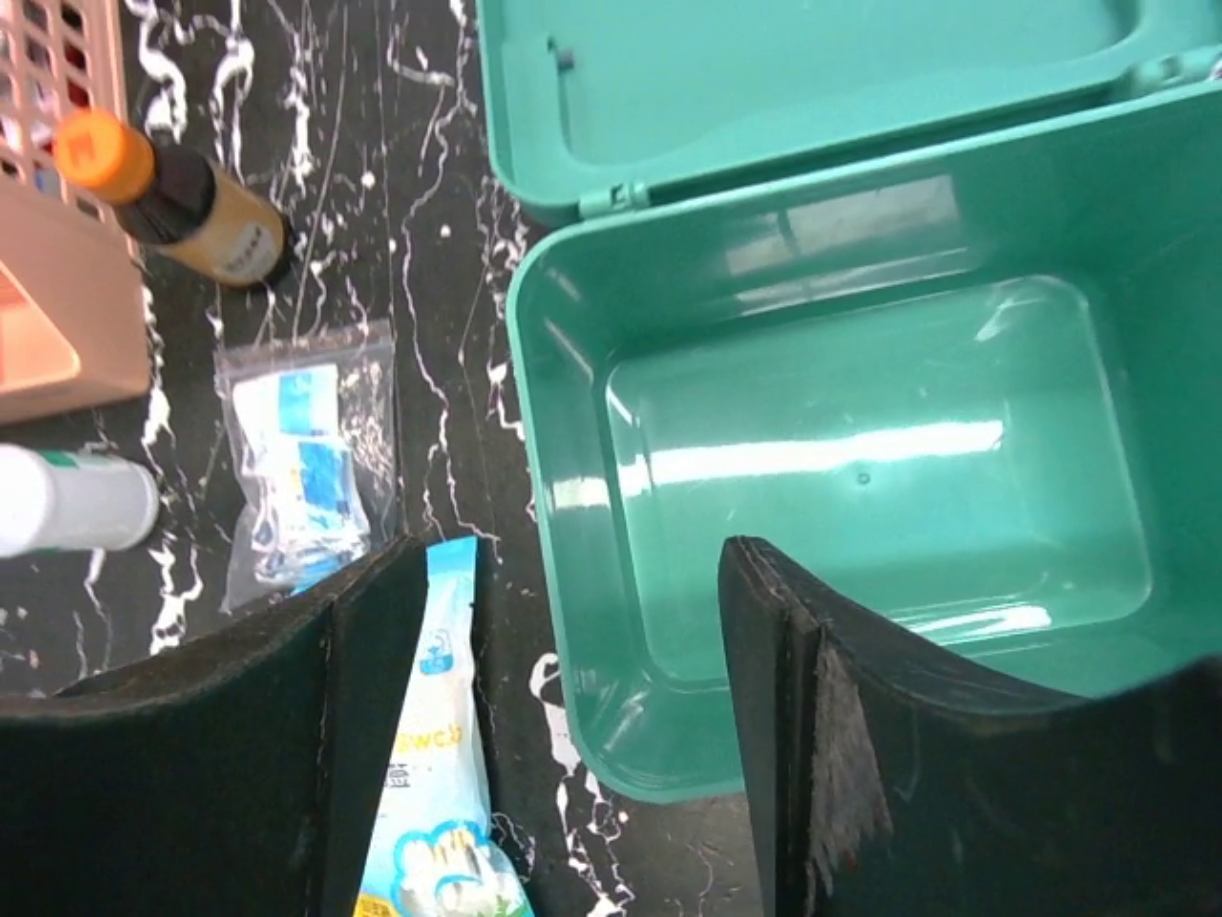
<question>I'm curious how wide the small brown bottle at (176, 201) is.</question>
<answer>approx. 42 millimeters</answer>
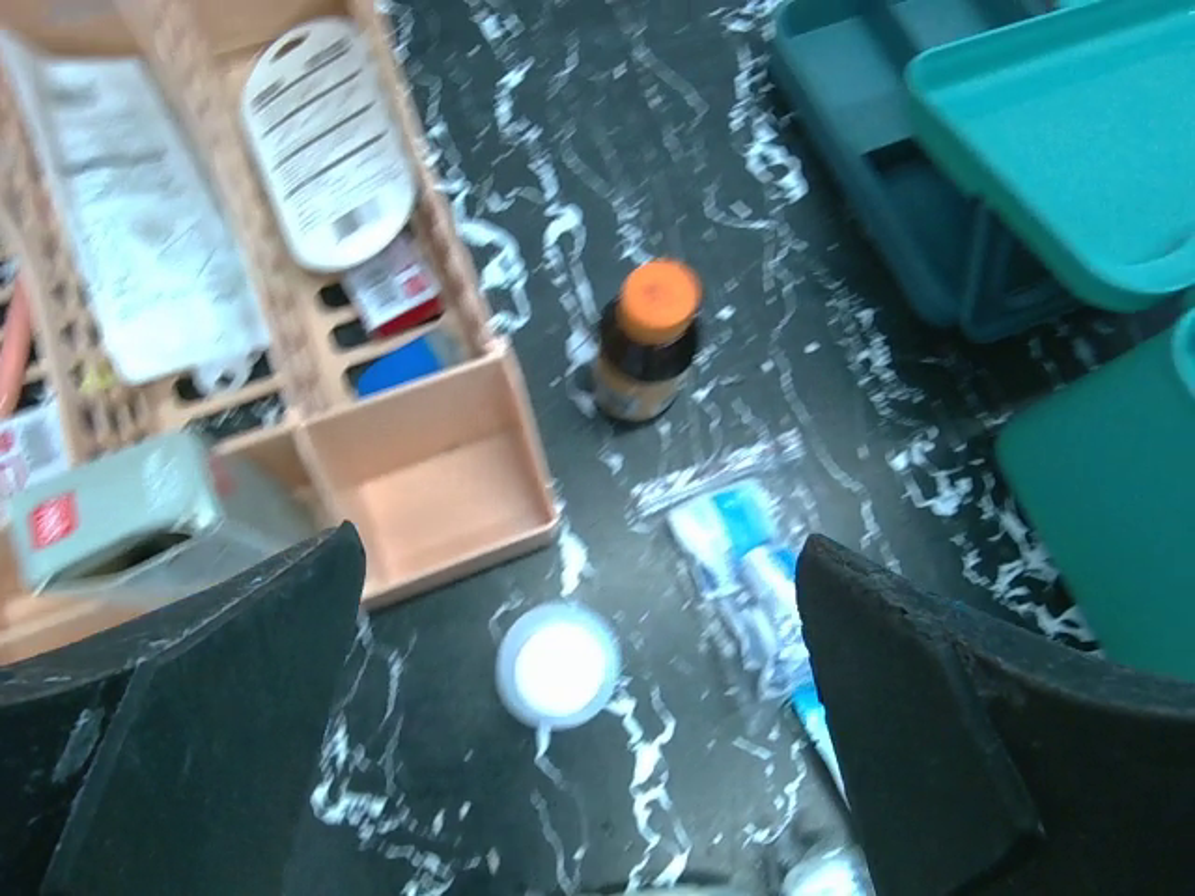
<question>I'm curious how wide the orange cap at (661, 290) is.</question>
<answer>approx. 31 millimeters</answer>
